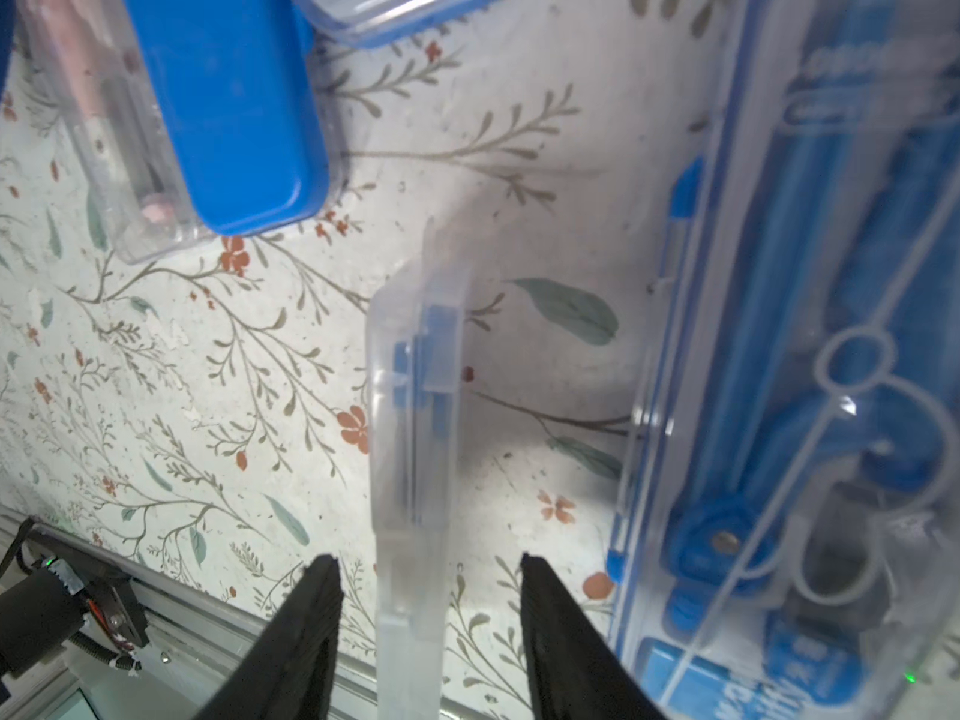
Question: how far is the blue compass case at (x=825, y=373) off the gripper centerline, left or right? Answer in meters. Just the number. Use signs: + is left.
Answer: -0.067

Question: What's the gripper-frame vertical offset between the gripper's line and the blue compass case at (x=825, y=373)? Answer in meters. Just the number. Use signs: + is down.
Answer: -0.054

